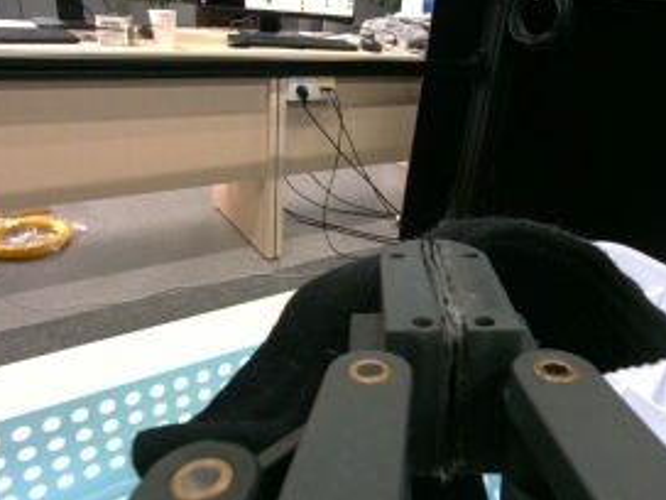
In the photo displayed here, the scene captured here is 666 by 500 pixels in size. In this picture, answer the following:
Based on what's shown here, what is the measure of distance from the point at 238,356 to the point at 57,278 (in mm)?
1592

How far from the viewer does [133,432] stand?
360mm

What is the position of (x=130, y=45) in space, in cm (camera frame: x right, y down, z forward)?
(-51.6, -52.8, 142.0)

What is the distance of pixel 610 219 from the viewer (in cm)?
119.4

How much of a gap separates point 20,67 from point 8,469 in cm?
114.4

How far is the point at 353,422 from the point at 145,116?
1619 mm

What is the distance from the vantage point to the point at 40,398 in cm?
47.0

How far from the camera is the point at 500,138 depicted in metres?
1.456

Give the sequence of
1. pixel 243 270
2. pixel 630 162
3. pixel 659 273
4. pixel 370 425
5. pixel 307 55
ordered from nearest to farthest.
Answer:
pixel 370 425 < pixel 659 273 < pixel 630 162 < pixel 307 55 < pixel 243 270

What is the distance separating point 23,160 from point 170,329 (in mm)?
1158

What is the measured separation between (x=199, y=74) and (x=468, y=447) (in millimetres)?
1443

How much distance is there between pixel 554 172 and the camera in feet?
4.308

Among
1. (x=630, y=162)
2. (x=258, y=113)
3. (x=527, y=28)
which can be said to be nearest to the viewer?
(x=630, y=162)

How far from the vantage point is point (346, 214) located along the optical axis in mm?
2252

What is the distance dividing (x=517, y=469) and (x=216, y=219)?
2222 mm

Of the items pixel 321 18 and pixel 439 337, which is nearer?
pixel 439 337

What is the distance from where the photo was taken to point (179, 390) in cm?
36.7

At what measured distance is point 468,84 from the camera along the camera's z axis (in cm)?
149.2

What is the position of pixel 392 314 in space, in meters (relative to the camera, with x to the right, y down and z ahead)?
(0.010, 0.010, 0.083)

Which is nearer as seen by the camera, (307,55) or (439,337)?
(439,337)

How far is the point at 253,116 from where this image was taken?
168.0 centimetres

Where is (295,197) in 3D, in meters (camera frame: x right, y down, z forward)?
(-0.157, -0.227, 2.321)

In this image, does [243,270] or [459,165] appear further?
[243,270]
